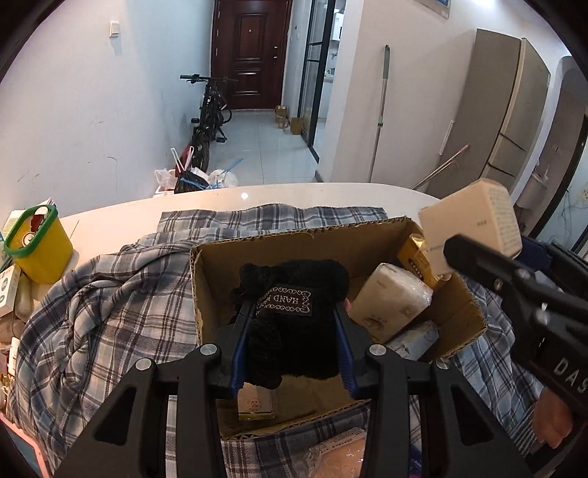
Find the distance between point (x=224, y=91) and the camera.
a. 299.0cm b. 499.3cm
a. 299.0cm
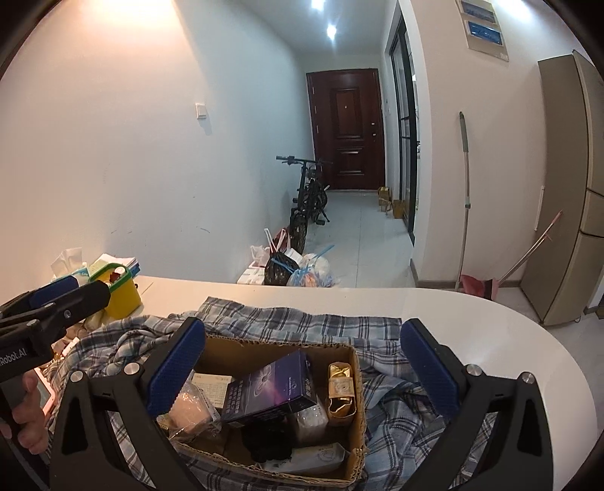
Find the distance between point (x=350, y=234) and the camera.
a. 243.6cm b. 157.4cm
a. 243.6cm
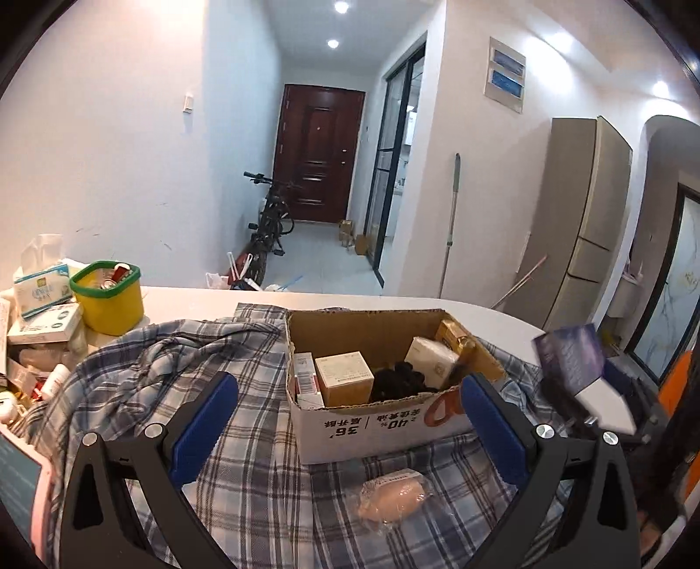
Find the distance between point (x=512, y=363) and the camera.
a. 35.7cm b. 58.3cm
a. 35.7cm
